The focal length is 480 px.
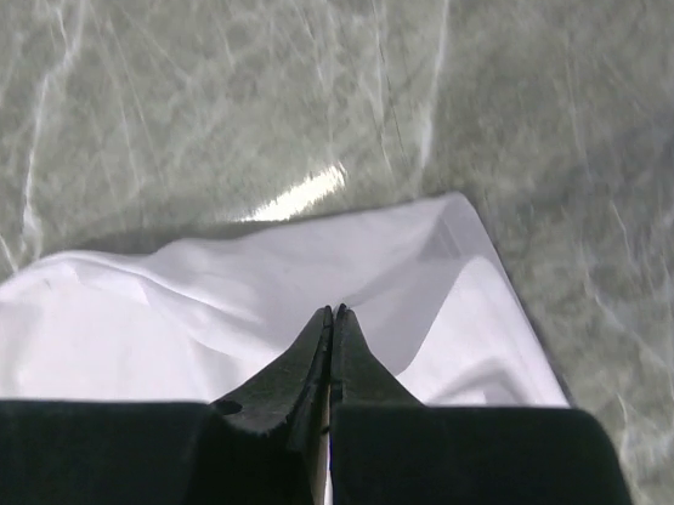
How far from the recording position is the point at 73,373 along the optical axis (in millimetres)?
289

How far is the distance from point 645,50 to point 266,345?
0.206 meters

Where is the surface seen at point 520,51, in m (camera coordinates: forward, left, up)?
(0.181, -0.070, 0.077)

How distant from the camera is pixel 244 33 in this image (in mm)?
210

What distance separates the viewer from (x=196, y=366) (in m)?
0.262

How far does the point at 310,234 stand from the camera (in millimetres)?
225

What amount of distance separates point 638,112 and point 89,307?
286mm

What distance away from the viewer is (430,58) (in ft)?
0.626

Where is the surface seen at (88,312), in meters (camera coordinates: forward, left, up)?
(0.276, 0.143, -0.035)

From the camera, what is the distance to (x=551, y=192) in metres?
0.190

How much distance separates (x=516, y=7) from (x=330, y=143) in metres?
0.090

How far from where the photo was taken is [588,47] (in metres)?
0.174

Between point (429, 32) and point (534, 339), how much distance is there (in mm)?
136

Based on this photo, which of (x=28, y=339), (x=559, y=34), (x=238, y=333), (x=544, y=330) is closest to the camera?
(x=559, y=34)

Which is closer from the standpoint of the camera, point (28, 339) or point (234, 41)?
point (234, 41)

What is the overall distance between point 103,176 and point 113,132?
0.024 metres

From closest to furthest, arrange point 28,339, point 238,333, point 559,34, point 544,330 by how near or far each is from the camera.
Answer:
point 559,34 → point 544,330 → point 238,333 → point 28,339

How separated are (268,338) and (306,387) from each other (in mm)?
165

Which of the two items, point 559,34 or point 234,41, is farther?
point 234,41

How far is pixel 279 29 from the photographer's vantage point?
0.673 feet

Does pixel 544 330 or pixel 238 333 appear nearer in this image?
pixel 544 330

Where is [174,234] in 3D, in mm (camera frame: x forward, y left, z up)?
(246, 83, 9)

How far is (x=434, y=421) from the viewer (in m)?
0.033
